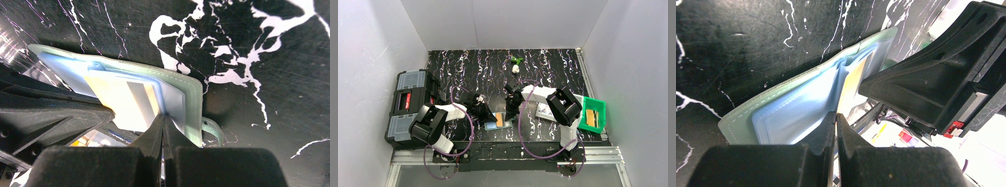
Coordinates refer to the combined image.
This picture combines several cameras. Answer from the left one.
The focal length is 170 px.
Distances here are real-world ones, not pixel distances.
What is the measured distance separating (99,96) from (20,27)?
88 mm

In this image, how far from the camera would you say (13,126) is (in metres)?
0.127

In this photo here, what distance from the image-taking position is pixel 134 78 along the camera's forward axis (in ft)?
0.368

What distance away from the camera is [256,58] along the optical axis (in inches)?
2.65

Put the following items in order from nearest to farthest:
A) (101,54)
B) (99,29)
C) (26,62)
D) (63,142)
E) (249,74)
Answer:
1. (249,74)
2. (99,29)
3. (101,54)
4. (63,142)
5. (26,62)

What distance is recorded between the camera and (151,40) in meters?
0.086

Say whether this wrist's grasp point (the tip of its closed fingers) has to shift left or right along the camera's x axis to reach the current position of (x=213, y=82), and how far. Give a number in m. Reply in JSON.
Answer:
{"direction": "right", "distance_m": 0.028}

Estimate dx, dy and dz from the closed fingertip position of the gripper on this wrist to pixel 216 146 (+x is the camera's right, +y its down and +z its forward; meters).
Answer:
(0.051, 0.030, 0.013)

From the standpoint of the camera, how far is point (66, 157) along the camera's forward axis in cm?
3.2

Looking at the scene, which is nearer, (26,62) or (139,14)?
(139,14)

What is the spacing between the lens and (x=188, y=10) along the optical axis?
2.52 inches

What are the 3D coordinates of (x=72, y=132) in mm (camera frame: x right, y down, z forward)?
(-85, 34, 154)

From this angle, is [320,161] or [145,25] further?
[320,161]

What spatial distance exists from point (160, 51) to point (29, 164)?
14.8 cm

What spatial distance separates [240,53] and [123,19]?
2.26 inches

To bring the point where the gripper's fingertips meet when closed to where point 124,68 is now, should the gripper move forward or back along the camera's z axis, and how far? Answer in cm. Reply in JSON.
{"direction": "back", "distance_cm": 3.6}

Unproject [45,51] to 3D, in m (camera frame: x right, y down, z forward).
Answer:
(-0.104, -0.038, 0.145)

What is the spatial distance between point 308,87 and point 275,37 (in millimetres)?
28

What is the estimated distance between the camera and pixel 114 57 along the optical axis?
11.5 cm

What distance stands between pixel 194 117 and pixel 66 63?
0.372ft

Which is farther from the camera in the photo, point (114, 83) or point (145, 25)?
point (114, 83)

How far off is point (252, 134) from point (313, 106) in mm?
49

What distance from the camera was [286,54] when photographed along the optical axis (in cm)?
6.1

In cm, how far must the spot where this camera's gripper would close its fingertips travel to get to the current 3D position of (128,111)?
3.3

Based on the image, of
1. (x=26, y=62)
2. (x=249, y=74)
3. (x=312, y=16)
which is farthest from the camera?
(x=26, y=62)

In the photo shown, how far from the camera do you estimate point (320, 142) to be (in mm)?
92

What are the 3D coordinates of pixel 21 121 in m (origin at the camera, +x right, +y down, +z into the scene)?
(-0.109, 0.020, 0.126)
